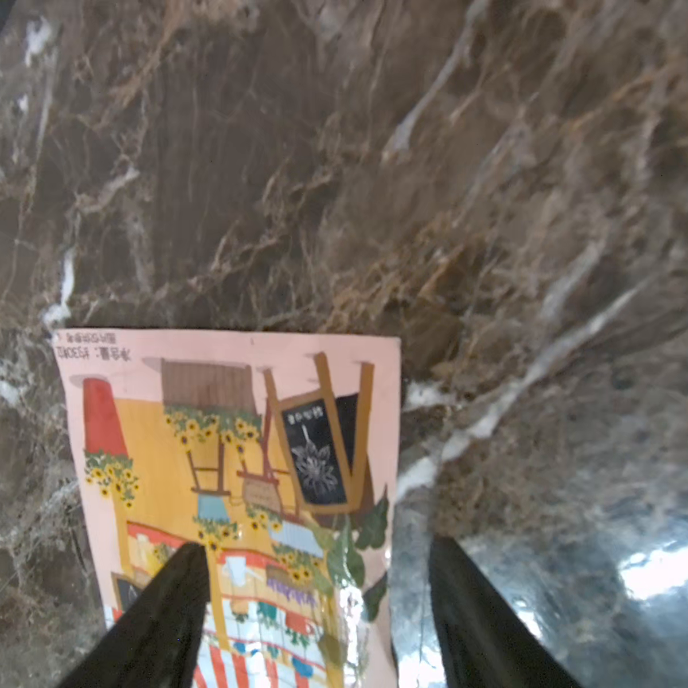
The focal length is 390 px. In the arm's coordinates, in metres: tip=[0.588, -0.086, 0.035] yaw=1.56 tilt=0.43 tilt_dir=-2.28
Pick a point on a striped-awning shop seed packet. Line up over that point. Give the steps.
Striped-awning shop seed packet: at (237, 433)
Spot straight below the gripper: (335, 527)
Offset right in the picture ≈ -0.030 m
Offset up in the picture ≈ 0.022 m
Picture right, in the arm's axes = (cos(yaw), sin(yaw)) = (cos(1.56), sin(1.56)) = (0.011, 1.000)
Picture up, in the arm's axes = (-sin(yaw), cos(yaw)) = (-1.000, 0.011)
Move = offset right * picture right + offset up * picture up = -0.030 * (0.011, 1.000) + 0.022 * (-1.000, 0.011) = (-0.022, -0.030) m
New position = tip + move = (0.588, -0.086) + (-0.022, -0.030) = (0.566, -0.116) m
Distance to move = sqrt((-0.022)^2 + (-0.030)^2) = 0.037 m
Lined up already (within 0.02 m)? 0.037 >= 0.02, so no
